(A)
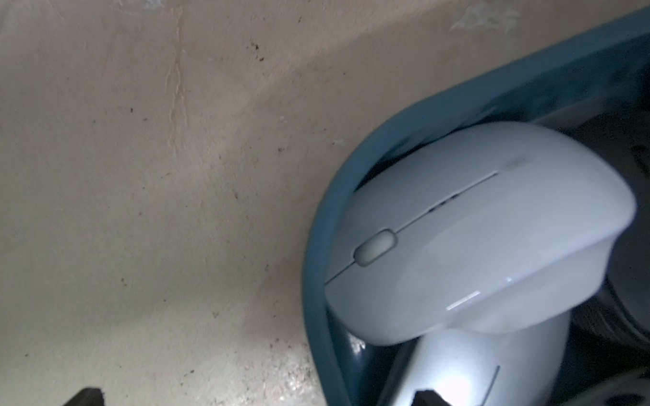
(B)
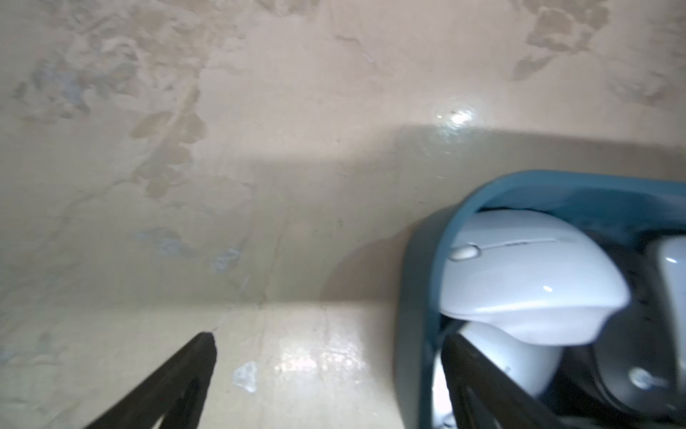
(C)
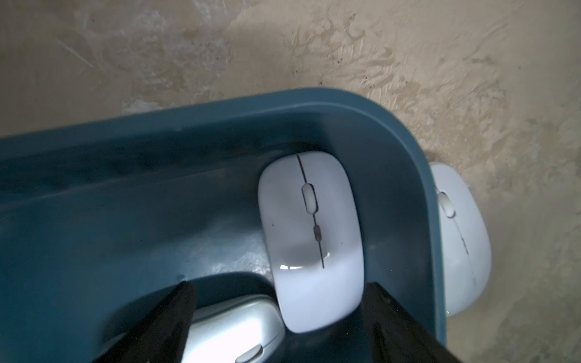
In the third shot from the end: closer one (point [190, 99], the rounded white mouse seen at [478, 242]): The rounded white mouse seen at [478, 242].
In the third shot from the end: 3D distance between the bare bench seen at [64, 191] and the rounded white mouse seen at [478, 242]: 6.2 in.
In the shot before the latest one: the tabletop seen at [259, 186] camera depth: 6.0 in.
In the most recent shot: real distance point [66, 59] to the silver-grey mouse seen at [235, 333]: 6.3 in.
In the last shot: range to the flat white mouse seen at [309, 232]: 4.4 in.
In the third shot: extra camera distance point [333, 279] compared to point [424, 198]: 1.5 in.
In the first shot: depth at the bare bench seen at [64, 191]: 4.7 in.
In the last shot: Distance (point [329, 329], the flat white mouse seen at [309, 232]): 3.2 in.
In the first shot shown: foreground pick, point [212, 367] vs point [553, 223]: Point [553, 223].
